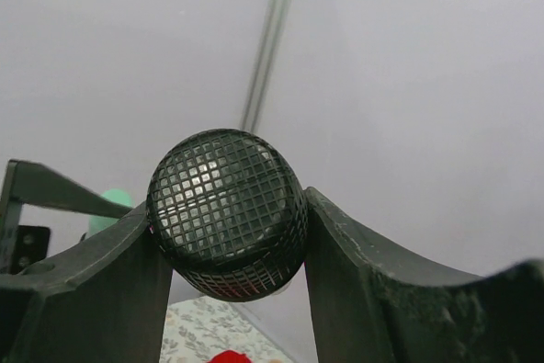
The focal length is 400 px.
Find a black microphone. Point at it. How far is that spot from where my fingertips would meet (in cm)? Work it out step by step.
Where the fingertips would meet: at (237, 196), depth ≈ 14.9 cm
Black microphone: at (226, 202), depth ≈ 10.7 cm
Ahead = object depth - fingertip depth = 10.7 - 14.9 = -4.2 cm
Right of the fingertips ≈ -0.3 cm
Down from the fingertips ≈ -0.3 cm
Distance = sqrt(ahead^2 + right^2 + down^2) = sqrt((-4.2)^2 + (-0.3)^2 + (-0.3)^2) = 4.2 cm
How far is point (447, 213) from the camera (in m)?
0.587
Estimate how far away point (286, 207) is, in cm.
10.7
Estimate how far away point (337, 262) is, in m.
0.086
